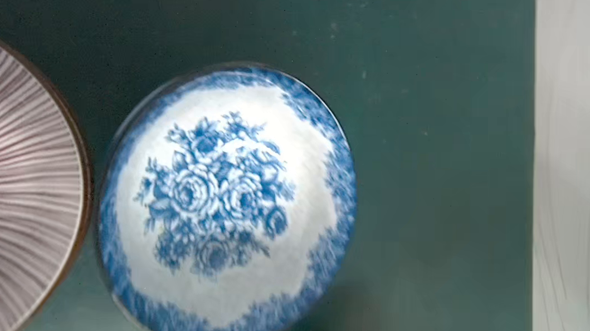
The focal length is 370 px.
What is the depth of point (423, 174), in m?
0.322
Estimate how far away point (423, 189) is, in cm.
32.2
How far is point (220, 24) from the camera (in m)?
0.216
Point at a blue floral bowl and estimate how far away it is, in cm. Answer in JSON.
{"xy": [228, 194], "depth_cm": 17.2}
